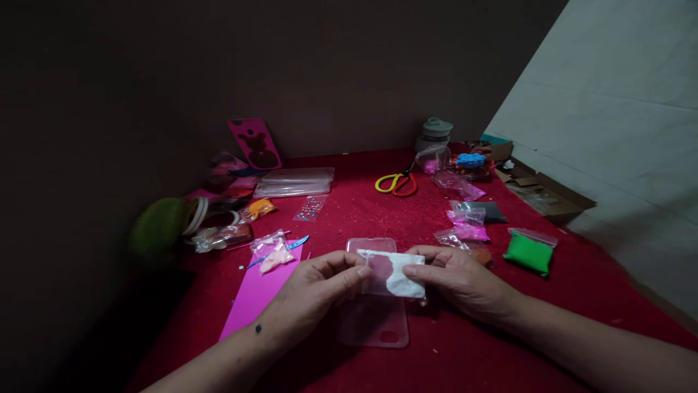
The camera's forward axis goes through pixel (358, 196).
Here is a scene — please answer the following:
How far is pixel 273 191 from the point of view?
38.5 cm

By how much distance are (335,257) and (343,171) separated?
30.5 centimetres

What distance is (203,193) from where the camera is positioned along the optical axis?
38.2 centimetres

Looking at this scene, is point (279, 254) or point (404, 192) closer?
point (279, 254)

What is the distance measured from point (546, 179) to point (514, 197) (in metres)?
1.338

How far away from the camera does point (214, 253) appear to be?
289 mm

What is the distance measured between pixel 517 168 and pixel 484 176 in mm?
1443

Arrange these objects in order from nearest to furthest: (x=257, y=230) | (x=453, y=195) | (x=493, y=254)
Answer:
(x=493, y=254) < (x=257, y=230) < (x=453, y=195)

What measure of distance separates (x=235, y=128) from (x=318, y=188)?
273mm

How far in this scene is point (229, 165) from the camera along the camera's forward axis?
455mm

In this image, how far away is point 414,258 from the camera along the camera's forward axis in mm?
195

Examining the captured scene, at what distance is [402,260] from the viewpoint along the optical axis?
19.1 centimetres

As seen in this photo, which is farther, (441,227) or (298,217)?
(298,217)

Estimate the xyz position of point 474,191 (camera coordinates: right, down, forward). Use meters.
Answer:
(0.238, -0.013, 0.355)

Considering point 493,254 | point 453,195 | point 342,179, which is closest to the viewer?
point 493,254

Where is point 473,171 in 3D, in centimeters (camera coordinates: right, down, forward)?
(24.5, -7.0, 37.0)

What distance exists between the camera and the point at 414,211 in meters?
0.331

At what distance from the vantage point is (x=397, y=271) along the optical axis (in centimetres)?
18.7

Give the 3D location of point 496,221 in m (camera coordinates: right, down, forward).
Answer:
(0.236, 0.058, 0.295)

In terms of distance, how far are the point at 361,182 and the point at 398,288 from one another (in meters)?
0.285

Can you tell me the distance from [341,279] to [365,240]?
0.408 feet

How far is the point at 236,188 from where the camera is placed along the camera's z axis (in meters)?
0.395
